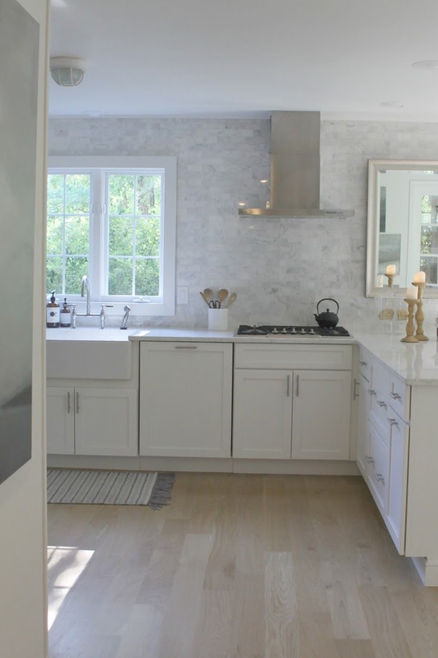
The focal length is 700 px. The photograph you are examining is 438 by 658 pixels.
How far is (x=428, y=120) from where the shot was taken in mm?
4830

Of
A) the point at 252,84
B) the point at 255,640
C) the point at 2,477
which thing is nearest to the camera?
the point at 2,477

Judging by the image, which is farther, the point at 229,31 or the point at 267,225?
the point at 267,225

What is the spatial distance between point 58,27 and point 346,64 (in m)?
1.42

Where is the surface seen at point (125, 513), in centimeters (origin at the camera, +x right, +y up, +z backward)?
(-50, -99, -385)

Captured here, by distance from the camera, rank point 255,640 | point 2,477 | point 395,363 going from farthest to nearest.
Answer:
point 395,363 → point 255,640 → point 2,477

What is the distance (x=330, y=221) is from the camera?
492 cm

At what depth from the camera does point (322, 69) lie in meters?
3.63

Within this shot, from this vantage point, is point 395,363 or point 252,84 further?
point 252,84

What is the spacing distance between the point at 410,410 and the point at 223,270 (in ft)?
7.57

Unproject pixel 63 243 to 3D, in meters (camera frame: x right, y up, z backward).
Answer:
(-1.12, 0.62, -5.11)

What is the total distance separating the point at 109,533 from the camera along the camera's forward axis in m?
3.56

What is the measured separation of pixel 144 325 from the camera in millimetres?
5028

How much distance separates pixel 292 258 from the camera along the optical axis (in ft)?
16.2

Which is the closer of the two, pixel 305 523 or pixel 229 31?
pixel 229 31

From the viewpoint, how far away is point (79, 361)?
4.38 m

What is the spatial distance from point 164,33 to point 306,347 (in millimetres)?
2076

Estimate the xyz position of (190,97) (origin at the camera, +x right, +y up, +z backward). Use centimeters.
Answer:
(-18, 142, -430)

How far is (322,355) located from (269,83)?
1647 millimetres

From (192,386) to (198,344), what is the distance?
0.27 m

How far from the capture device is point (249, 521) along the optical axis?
3.74 metres

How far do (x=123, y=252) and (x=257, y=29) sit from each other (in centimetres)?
239

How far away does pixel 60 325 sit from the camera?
4.95 metres
